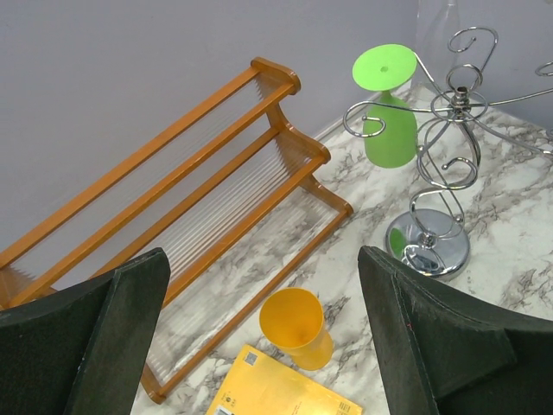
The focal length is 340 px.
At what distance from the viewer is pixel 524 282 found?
548mm

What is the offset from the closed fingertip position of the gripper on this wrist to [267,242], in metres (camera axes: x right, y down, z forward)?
(-0.018, 0.045, 0.561)

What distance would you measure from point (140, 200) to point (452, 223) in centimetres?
52.3

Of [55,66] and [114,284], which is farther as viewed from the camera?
[55,66]

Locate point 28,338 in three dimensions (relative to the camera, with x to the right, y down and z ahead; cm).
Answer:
(-4.9, 2.5, 6.5)

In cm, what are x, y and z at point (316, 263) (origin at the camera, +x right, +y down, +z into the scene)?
(7.2, 9.9, 65.6)

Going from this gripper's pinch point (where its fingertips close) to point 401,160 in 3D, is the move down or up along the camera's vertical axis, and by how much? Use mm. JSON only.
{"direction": "up", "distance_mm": 97}

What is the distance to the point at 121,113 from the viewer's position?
552mm

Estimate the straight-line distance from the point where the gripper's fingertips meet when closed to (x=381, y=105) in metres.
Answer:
0.376

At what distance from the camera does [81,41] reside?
46.6 centimetres

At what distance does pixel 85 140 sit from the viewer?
0.541 metres

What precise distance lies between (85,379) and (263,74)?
0.536 m

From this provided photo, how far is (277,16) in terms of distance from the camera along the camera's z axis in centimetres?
61.7

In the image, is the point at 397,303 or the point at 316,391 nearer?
the point at 397,303

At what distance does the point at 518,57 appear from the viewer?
71.0 centimetres

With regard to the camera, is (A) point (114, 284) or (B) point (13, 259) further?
(B) point (13, 259)

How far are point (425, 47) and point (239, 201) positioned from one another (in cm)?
63.6

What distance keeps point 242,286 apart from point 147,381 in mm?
227

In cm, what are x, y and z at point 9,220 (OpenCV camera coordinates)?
(-43.4, 1.3, 53.9)

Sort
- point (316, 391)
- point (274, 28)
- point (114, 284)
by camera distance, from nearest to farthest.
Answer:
1. point (114, 284)
2. point (316, 391)
3. point (274, 28)

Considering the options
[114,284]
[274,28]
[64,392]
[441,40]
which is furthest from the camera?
[441,40]

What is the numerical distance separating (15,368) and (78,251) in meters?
0.415

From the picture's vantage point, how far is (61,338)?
0.075 metres

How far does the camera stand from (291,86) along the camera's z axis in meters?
0.508

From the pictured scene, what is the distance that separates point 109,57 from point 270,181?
375mm

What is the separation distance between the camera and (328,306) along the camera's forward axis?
60.3 cm

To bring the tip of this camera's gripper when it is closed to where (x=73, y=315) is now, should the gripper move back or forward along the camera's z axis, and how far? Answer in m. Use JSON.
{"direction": "back", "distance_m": 0.069}
